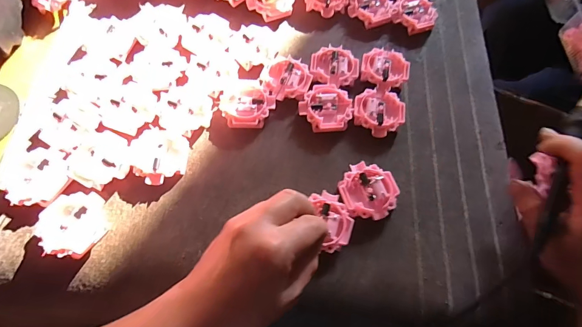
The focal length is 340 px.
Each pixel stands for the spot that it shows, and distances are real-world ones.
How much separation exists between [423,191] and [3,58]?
47.1 cm

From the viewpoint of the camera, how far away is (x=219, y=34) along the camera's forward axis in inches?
15.39

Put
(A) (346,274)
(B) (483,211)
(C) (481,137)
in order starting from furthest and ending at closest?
(C) (481,137) > (B) (483,211) > (A) (346,274)

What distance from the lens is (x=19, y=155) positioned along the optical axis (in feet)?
1.07

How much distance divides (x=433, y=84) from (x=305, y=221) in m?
0.24

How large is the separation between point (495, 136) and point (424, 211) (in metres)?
0.12

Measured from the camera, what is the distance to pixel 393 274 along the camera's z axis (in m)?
0.30

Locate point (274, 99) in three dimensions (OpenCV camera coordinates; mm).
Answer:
(-17, -67, 360)

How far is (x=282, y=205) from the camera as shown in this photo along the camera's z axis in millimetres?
261

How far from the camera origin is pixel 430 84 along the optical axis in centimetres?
39.1

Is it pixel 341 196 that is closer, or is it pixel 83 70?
pixel 341 196

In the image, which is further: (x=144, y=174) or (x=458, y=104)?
(x=458, y=104)

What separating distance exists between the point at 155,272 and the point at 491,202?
32.0 centimetres

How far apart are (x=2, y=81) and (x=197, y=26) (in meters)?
0.22

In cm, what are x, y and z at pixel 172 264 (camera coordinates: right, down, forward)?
(-10.2, 8.7, 29.7)

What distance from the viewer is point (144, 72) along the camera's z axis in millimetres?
364

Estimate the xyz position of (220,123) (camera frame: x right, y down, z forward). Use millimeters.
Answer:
(-73, -41, 355)

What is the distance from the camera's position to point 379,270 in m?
0.30

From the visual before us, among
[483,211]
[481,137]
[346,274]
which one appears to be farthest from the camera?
[481,137]

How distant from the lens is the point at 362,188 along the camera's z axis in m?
0.32

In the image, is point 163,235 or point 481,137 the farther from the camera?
point 481,137

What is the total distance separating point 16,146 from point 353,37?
0.38 meters

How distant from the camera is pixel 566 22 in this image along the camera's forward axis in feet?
2.25
